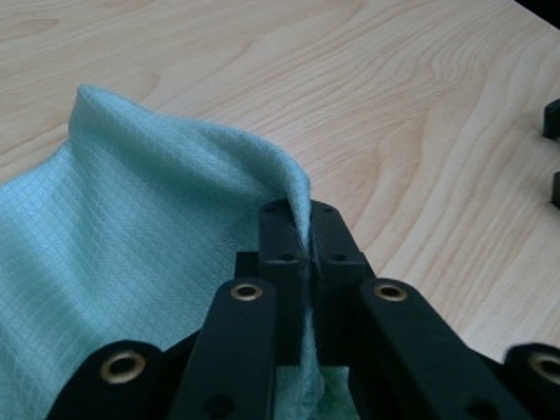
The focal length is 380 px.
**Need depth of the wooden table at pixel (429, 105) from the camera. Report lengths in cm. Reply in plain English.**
In this image, the depth of the wooden table at pixel (429, 105) is roughly 23.4 centimetres.

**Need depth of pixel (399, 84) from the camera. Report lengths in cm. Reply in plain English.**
In this image, the depth of pixel (399, 84) is roughly 23.8 centimetres.

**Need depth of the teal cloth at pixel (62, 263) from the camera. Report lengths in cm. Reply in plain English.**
In this image, the depth of the teal cloth at pixel (62, 263) is roughly 11.3 centimetres.

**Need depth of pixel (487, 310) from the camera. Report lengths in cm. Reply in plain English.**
In this image, the depth of pixel (487, 310) is roughly 16.6 centimetres.

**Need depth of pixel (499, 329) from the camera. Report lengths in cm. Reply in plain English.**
In this image, the depth of pixel (499, 329) is roughly 16.2 centimetres.

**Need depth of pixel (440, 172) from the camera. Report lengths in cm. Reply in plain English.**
In this image, the depth of pixel (440, 172) is roughly 20.5 centimetres.

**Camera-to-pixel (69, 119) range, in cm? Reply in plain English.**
From the lens, pixel (69, 119) is about 15.8 centimetres away.

